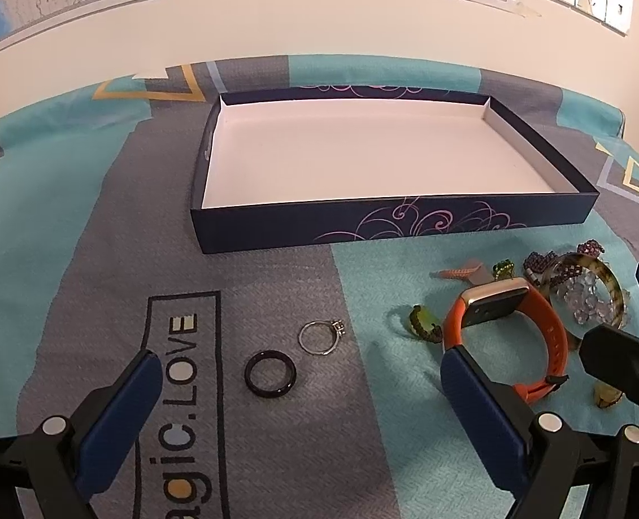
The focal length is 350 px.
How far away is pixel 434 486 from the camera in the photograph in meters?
0.110

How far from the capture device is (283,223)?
0.184m

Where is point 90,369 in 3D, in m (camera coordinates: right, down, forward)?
(-0.110, 0.054, 0.135)

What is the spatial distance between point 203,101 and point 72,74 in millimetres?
190

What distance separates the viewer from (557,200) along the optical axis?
202 millimetres

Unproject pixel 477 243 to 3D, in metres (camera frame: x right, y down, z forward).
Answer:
(0.101, -0.010, 0.206)

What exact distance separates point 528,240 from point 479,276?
2.53 inches

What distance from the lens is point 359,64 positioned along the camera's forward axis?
0.362 metres

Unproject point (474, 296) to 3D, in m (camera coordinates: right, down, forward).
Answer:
(0.072, 0.017, 0.148)

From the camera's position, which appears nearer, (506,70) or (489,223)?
(489,223)

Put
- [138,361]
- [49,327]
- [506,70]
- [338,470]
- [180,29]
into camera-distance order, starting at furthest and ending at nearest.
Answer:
[506,70] > [180,29] > [49,327] > [338,470] > [138,361]

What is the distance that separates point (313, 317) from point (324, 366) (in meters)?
0.026

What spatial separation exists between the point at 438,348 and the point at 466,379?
0.212ft

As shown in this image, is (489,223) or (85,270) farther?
(489,223)

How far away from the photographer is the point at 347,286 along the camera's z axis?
0.181 metres

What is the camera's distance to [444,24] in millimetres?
345

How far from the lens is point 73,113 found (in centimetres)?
32.3

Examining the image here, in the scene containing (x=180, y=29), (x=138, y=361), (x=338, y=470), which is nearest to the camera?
(x=138, y=361)

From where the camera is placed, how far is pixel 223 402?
13.4cm

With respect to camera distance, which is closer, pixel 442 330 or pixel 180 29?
pixel 442 330

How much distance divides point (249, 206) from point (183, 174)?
0.110m

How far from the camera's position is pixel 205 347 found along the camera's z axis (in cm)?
15.1

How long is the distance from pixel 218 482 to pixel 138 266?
5.06 inches
